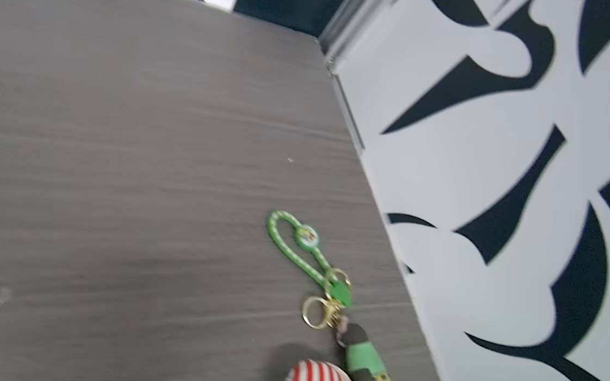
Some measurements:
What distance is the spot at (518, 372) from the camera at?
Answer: About 37.6cm.
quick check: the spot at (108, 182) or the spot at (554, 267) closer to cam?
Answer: The spot at (108, 182).
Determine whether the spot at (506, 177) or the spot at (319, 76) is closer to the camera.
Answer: The spot at (506, 177).
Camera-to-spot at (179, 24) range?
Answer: About 40.2cm.
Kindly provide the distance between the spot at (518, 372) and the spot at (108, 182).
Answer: About 39.2cm.
